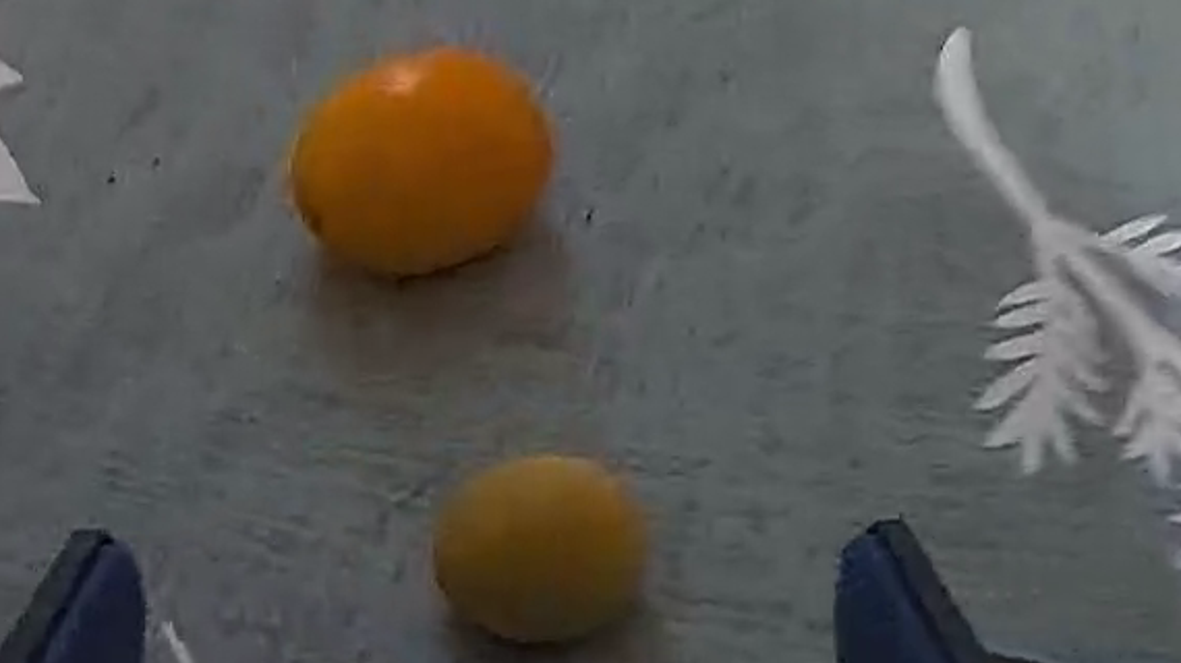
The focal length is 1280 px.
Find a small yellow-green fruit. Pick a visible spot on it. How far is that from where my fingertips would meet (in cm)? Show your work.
Where the fingertips would meet: pixel (502, 566), depth ≈ 12.9 cm
Small yellow-green fruit: pixel (541, 545), depth ≈ 16.1 cm
Forward = object depth − fingertip depth = 16.1 − 12.9 = 3.2 cm
Right of the fingertips ≈ 0.5 cm
Down from the fingertips ≈ 0.6 cm
Total distance = √(forward² + right² + down²) = √(3.2² + 0.5² + 0.6²) = 3.3 cm
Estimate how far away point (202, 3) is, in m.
0.286
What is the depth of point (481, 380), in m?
0.204
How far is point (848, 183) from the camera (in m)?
0.231
